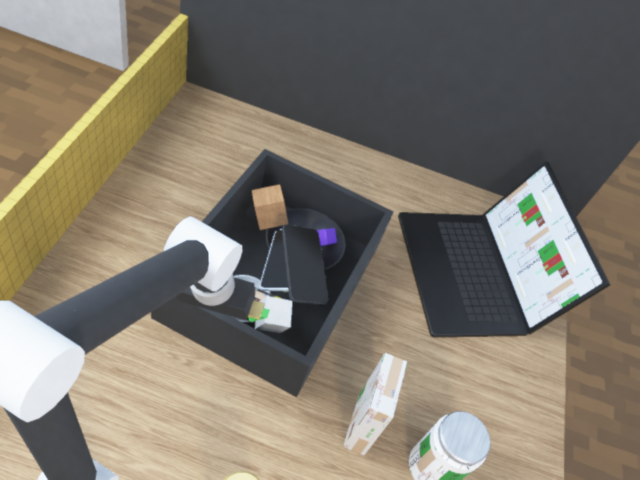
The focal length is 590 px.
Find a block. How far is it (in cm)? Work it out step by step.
Pixel: (269, 207)
Opposite edges: (266, 187), (273, 226)
Apparent span = sqrt((273 - 266)^2 + (226 - 187)^2) = 40 px
Actual span ≈ 8.0 cm
Depth = focal length * actual span / apparent span = 590 * 8.0 / 40 = 118.0 cm
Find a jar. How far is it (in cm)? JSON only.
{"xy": [450, 448], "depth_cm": 87.7}
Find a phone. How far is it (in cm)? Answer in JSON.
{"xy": [304, 265], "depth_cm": 108.3}
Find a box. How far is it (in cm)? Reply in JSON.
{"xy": [375, 404], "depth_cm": 87.5}
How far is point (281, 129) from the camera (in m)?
1.46
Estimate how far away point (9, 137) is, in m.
2.21
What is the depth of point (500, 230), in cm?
134.2
